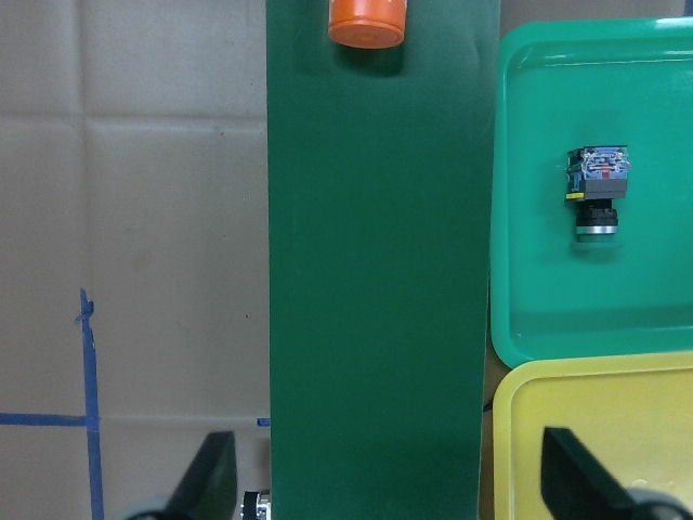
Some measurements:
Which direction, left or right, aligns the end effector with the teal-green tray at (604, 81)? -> Right.
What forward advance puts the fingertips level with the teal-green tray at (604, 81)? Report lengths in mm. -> 247 mm.
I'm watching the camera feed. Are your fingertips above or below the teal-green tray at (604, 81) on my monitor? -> Below.
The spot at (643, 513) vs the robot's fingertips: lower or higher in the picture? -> Lower.
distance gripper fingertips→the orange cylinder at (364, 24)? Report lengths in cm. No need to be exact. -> 23 cm.
